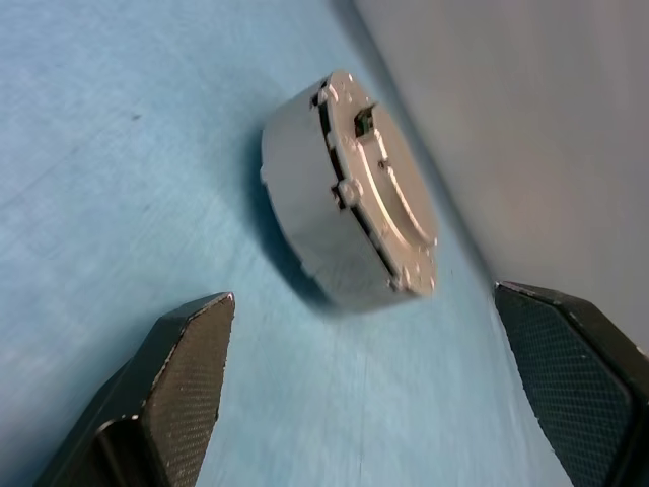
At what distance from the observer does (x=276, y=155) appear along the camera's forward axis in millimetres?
138

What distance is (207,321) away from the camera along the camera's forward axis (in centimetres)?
8.3

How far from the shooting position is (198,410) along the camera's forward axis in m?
0.08

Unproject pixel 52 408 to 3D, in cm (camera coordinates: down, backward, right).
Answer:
(3.2, -7.8, -5.5)

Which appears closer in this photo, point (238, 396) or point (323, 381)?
point (238, 396)

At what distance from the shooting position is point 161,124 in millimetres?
129

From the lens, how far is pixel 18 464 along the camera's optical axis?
71 mm

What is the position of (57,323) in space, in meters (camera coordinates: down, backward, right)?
(0.017, -0.084, -0.058)

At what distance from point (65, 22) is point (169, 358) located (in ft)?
0.35

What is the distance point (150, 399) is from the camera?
0.06 m

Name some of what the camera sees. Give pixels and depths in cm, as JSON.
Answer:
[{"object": "lid", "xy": [398, 203], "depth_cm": 14.2}]

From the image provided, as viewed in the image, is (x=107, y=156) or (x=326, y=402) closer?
(x=107, y=156)

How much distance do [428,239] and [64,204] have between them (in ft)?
0.39

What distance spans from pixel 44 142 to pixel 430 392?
221 mm

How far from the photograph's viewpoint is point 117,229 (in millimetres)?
103

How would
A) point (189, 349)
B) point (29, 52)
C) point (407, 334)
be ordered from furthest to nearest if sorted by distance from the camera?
point (407, 334), point (29, 52), point (189, 349)

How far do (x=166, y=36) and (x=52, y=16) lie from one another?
4.4 cm

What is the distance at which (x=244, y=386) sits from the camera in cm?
11.6
